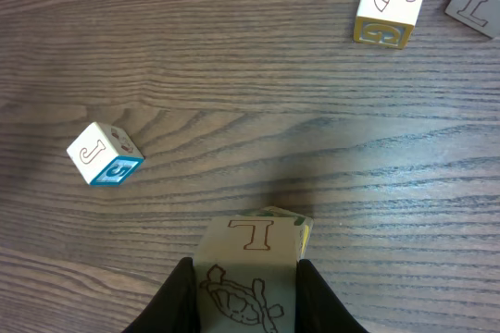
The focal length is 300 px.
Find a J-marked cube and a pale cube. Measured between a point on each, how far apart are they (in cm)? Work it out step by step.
J-marked cube: pixel (105, 154), depth ≈ 19.0 cm
Pale cube: pixel (248, 250), depth ≈ 8.7 cm
Gap across the image ≈ 9.9 cm
Depth gap = 19.0 − 8.7 = 10.3 cm
Straight-line distance = √(gap across the image² + depth gap²) = √(9.9² + 10.3²) = 14.3 cm
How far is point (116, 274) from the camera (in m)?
0.219
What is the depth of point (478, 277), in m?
0.161
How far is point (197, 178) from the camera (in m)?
0.206
